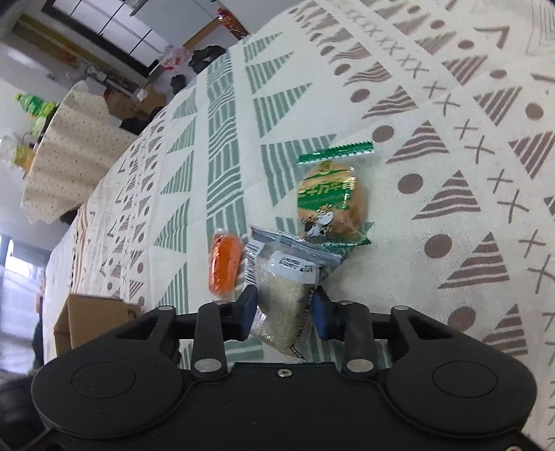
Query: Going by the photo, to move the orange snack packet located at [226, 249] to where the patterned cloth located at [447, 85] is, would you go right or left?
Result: Right.
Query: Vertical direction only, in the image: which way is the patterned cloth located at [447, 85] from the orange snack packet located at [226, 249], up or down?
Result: Up.
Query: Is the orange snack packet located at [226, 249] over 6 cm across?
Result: No.
